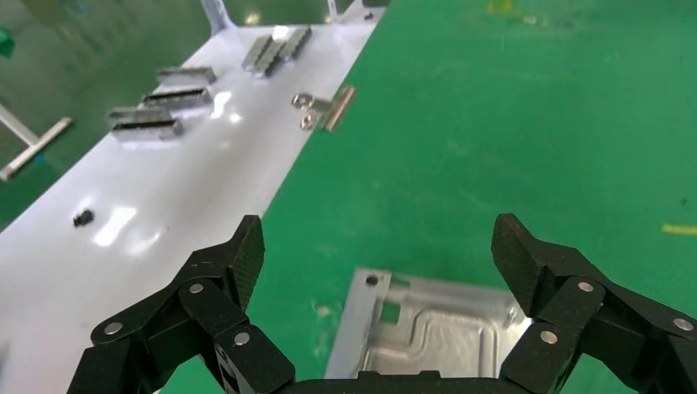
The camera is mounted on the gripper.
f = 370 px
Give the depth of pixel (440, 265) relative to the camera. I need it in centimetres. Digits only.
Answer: 24.7
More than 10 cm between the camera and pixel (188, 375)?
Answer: Yes.
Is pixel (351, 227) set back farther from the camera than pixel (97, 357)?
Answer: Yes.
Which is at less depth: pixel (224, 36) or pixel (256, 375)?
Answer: pixel (256, 375)
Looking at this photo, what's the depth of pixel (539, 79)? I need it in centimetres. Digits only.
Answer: 35.5
